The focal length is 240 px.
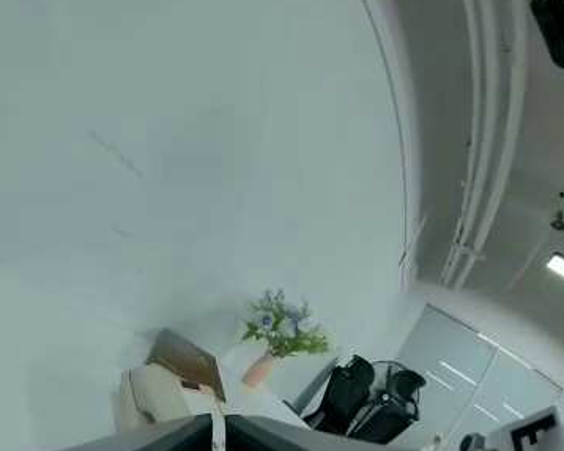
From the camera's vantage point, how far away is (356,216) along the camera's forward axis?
1.124 metres

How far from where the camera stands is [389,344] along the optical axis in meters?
2.646

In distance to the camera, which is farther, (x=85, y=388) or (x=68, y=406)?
(x=85, y=388)

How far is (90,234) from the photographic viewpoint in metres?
0.344

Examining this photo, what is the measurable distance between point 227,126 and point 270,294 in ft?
1.478

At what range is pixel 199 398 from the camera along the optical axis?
25.0 centimetres

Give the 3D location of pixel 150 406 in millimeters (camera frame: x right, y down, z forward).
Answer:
(-119, 167, 157)

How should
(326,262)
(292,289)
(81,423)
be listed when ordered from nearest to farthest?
(81,423)
(292,289)
(326,262)

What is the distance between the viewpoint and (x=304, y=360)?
123.0cm

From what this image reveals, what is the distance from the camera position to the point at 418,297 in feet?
9.504

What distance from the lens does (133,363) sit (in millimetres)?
315

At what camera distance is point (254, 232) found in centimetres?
66.0

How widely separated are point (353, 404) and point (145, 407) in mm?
1651

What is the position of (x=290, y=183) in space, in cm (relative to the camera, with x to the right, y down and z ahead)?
(2.6, -12.1, 72.6)

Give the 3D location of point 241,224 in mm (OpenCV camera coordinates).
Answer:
(-102, -4, 621)

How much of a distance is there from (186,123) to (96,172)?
19.8cm

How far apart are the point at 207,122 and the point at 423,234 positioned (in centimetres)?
257.0

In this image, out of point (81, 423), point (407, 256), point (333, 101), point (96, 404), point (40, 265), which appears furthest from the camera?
point (407, 256)

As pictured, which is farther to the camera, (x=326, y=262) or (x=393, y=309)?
(x=393, y=309)

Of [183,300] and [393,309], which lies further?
[393,309]

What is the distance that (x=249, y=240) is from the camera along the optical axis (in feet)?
2.150

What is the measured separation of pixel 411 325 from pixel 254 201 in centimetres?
296.6

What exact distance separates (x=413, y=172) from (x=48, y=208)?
1871 mm
